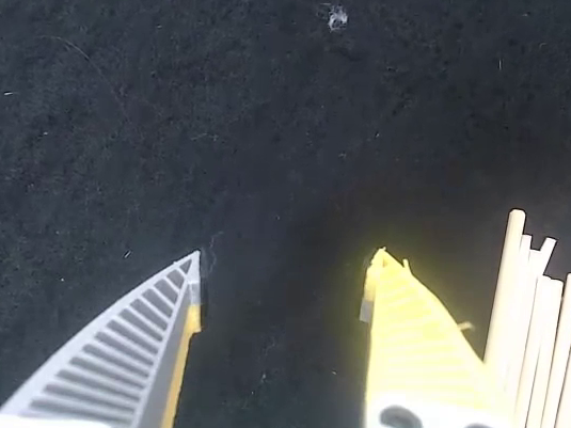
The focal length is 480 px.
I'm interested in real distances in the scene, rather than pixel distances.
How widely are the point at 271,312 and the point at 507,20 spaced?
0.147 metres

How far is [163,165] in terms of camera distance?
0.183 m

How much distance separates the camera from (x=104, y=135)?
7.01 inches

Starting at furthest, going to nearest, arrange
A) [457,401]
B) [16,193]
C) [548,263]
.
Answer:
[548,263], [16,193], [457,401]

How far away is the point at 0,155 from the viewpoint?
174mm

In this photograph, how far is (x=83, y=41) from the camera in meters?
0.172

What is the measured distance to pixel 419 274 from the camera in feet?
0.672

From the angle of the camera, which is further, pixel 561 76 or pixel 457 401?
pixel 561 76

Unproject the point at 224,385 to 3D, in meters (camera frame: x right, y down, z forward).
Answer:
(-0.025, 0.070, 0.200)

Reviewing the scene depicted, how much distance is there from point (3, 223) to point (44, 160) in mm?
28

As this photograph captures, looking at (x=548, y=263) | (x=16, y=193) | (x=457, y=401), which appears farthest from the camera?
(x=548, y=263)

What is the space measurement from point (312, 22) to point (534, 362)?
16.7cm

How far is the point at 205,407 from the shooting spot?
20.0 centimetres

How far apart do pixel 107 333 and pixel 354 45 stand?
142 millimetres

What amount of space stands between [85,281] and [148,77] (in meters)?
0.082

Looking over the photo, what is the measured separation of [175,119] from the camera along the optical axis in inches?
7.14

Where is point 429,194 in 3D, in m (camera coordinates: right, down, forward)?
(0.058, -0.008, 0.199)

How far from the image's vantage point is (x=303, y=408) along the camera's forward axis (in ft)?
0.676

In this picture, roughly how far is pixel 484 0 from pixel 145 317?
17.3cm

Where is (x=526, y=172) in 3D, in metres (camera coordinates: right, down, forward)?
(0.098, -0.017, 0.203)

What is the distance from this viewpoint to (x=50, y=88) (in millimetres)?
173

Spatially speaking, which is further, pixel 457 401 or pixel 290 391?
pixel 290 391
